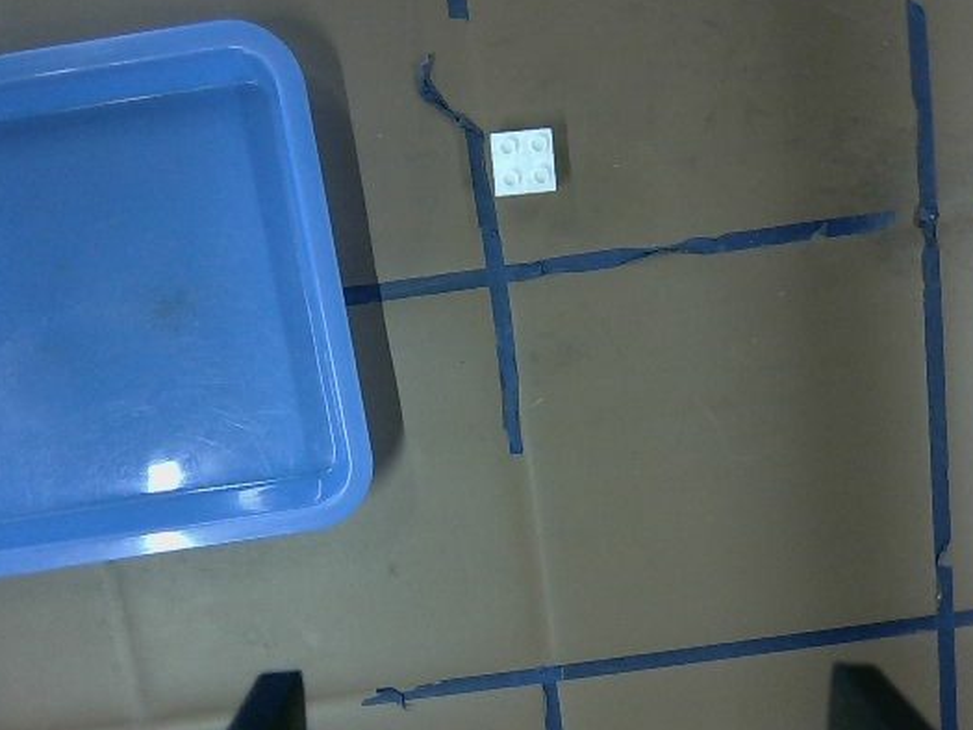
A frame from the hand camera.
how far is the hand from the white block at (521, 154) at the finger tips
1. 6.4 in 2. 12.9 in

2

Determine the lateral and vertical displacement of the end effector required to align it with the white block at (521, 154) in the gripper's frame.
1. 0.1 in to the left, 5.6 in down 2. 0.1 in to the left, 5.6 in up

2

